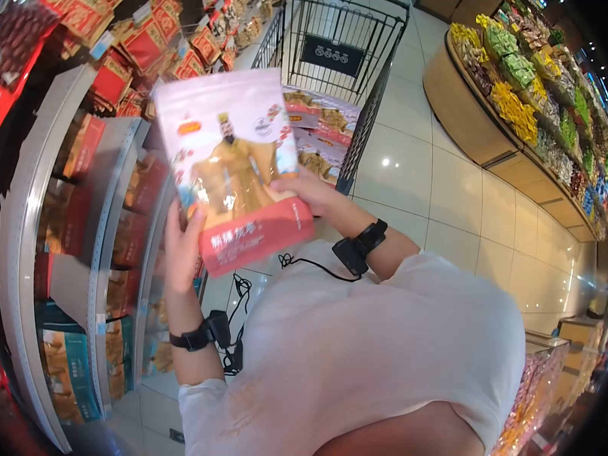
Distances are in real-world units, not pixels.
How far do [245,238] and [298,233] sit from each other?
0.346 feet

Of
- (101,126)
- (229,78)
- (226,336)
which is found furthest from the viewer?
(101,126)

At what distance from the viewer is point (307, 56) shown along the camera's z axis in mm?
920

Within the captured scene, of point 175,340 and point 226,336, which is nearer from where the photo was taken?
point 175,340

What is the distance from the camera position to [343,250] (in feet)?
1.32

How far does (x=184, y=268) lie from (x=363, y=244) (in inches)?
11.65

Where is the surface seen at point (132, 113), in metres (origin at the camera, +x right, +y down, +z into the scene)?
(-0.779, -0.534, 0.767)

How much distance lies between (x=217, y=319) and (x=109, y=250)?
0.50 m

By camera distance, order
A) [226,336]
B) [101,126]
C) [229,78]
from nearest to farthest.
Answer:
[229,78] → [226,336] → [101,126]

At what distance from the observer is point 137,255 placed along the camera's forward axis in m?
0.80

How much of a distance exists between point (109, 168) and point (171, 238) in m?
0.51

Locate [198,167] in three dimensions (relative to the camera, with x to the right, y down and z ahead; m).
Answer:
(-0.160, -0.092, 0.324)

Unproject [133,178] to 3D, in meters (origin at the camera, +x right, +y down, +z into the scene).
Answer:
(-0.648, -0.190, 0.711)

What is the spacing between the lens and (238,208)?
371 millimetres

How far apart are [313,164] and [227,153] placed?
64.9cm

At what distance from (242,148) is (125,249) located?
73.4 cm

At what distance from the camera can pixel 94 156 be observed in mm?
541

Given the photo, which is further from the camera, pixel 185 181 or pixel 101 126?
pixel 101 126

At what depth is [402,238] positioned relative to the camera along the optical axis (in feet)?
1.29

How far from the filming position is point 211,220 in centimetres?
35.0

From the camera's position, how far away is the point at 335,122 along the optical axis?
1.05 meters

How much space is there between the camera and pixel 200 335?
0.33 meters
